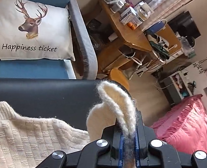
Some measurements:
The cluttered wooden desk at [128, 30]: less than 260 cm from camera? yep
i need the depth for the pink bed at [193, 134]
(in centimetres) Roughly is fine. 101
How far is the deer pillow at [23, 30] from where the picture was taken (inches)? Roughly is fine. 21
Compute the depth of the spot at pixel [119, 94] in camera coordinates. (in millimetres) 113
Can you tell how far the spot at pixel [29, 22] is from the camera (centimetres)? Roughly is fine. 54
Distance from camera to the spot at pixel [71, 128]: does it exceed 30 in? nope
